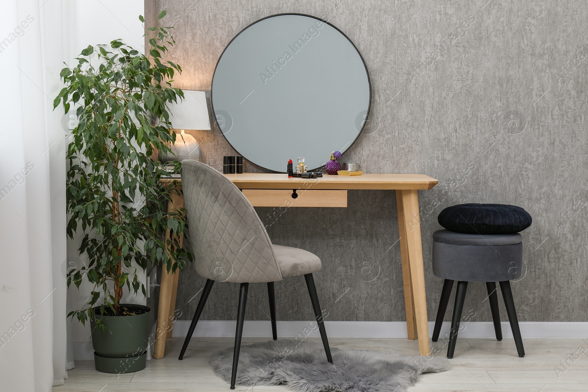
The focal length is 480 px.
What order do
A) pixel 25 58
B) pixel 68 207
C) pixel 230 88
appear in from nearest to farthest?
1. pixel 25 58
2. pixel 68 207
3. pixel 230 88

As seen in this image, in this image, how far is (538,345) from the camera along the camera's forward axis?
95.1 inches

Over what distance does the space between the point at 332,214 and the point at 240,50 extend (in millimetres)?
976

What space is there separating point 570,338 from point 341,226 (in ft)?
4.39

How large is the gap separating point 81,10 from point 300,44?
1035 millimetres

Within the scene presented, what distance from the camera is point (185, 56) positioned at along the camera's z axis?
2.48 metres

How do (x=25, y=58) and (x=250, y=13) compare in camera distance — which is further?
(x=250, y=13)

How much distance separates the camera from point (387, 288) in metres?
2.56

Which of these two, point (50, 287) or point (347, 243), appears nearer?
point (50, 287)

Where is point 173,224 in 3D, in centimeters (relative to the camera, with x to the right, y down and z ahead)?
(-49, 12, 194)

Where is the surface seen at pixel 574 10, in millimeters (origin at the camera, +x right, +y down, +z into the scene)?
(1444, -954, 2465)

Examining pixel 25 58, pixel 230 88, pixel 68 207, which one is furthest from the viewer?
pixel 230 88

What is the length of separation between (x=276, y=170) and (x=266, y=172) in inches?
2.4

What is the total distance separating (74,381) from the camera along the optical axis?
6.36 ft

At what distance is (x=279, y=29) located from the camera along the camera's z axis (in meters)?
2.47

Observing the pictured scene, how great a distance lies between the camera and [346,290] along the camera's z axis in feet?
8.39

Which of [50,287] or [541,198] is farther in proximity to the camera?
[541,198]

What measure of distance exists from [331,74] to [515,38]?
0.97m

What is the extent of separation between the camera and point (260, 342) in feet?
7.79

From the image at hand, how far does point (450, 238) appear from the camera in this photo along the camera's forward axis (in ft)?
7.20

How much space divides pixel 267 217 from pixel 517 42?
1582 millimetres

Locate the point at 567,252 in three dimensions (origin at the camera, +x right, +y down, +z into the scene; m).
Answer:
(1.45, 0.30, 2.54)

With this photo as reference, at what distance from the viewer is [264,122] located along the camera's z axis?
8.17 ft
